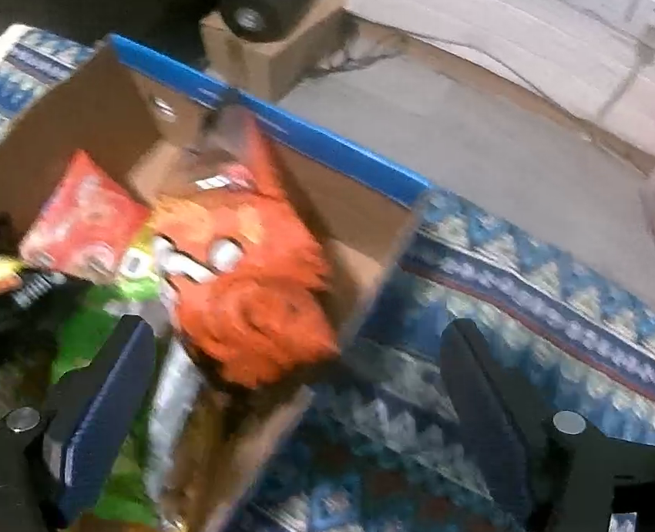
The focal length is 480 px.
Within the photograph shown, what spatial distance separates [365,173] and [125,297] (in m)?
0.14

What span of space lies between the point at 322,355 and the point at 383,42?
0.86 m

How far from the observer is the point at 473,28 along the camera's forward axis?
29.83 inches

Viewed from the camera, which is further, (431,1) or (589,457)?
(431,1)

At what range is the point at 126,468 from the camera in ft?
0.61

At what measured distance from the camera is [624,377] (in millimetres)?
278

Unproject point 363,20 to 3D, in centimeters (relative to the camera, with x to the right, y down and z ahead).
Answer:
(7.9, -49.8, 88.0)

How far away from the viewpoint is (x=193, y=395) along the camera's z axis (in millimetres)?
235

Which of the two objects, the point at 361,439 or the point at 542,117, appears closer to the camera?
the point at 361,439

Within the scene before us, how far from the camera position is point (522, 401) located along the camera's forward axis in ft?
0.28

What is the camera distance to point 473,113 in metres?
0.82

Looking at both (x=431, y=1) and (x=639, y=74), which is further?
(x=431, y=1)

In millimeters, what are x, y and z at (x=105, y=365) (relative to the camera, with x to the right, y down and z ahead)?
(-46, 22, 92)

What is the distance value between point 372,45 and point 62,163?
0.77 meters

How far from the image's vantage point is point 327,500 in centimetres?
25.2

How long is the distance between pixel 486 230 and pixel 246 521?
9.44 inches

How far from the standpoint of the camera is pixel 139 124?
32.5cm

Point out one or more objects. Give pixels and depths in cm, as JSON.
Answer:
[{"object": "big orange bag", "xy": [256, 292], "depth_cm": 19.5}, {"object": "open cardboard box", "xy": [48, 122], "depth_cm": 25.1}, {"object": "blue patterned cloth", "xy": [549, 323], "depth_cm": 28.9}, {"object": "black roll", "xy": [271, 15], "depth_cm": 69.6}]
